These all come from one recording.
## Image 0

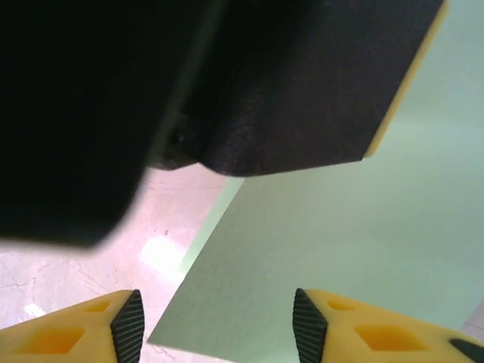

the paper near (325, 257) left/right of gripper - right
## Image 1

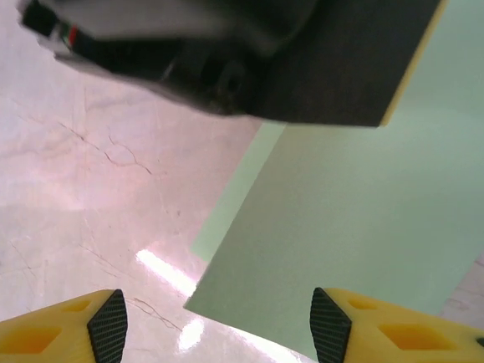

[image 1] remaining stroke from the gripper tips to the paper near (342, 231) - 48 mm
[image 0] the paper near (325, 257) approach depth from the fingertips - 35 mm
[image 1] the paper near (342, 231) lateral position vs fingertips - 53 mm to the right
